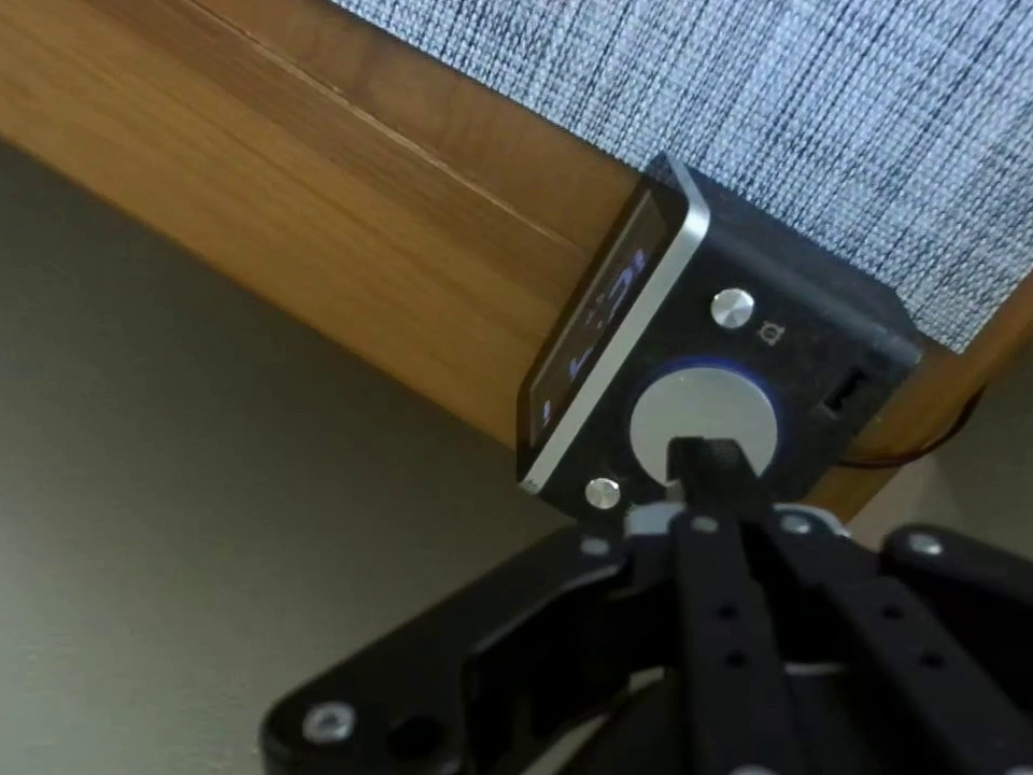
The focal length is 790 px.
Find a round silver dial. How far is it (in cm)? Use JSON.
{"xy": [702, 404], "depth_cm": 20.0}
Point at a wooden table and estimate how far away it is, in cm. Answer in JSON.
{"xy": [323, 214], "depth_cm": 27.5}
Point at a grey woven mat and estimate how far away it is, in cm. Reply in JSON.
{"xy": [786, 97], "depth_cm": 23.2}
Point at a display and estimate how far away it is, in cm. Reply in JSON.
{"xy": [596, 322], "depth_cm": 21.9}
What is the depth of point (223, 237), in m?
0.285
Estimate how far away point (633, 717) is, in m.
0.090
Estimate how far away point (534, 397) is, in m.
0.250
